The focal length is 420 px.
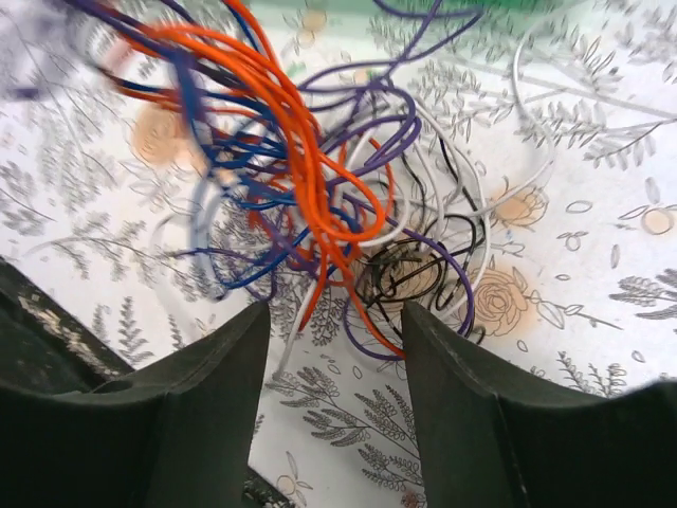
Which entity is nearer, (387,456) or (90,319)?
(387,456)

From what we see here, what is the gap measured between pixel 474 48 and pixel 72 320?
26.0 cm

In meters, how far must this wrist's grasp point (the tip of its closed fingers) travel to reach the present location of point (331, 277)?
0.035

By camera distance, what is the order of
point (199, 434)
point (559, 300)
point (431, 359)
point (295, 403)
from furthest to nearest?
point (295, 403), point (559, 300), point (431, 359), point (199, 434)

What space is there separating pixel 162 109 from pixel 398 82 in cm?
13.0

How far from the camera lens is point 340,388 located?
0.175m

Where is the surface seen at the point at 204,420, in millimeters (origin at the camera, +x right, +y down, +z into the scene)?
(-26, 31, 80)

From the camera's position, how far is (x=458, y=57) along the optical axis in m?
0.178

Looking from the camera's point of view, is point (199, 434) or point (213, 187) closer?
point (199, 434)

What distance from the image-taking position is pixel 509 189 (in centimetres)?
16.5

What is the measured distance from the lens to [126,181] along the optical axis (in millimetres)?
227

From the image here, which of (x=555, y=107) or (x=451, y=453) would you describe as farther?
(x=555, y=107)

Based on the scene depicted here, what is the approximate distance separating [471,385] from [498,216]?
0.343ft

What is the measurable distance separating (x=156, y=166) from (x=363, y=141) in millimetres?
116

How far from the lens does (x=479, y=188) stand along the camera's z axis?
168 mm

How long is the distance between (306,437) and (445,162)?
131 millimetres

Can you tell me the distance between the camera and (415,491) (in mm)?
161

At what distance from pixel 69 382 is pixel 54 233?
0.281 feet

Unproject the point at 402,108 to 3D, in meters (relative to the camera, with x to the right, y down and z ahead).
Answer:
(0.028, -0.066, 0.183)

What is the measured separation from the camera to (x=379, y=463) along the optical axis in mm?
166

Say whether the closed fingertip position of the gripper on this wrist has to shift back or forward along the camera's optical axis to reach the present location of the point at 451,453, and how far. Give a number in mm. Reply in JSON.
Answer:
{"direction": "back", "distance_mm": 62}

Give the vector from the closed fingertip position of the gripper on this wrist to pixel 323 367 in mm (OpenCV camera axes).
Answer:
(-5, 28, 29)

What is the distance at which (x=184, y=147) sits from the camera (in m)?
0.218

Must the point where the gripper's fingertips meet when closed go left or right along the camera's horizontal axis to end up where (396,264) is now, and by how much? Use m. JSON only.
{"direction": "right", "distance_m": 0.025}

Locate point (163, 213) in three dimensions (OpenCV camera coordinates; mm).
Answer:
(-92, -24, 216)

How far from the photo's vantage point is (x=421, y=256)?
172 mm

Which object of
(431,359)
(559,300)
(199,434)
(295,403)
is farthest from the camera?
(295,403)
